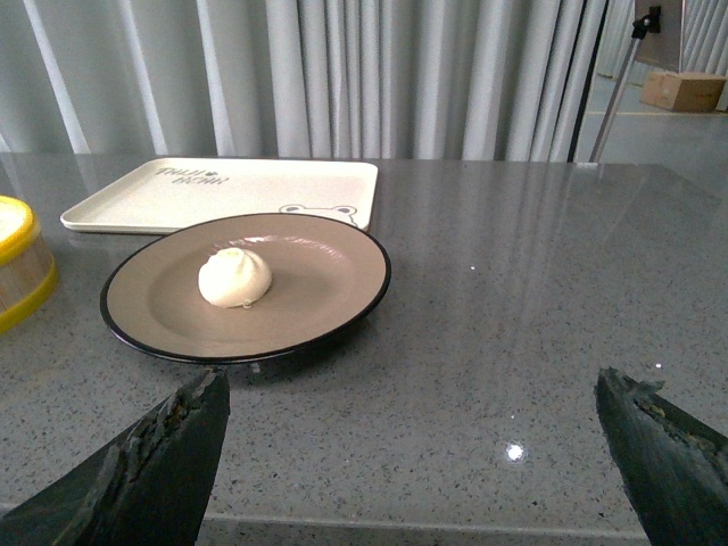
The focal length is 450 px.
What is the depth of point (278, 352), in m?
0.28
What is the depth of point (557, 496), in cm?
24.4
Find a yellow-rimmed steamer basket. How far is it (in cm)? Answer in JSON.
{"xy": [29, 273], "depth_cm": 39.3}
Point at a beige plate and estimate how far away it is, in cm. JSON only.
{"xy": [332, 270], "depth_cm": 40.5}
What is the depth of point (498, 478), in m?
0.25
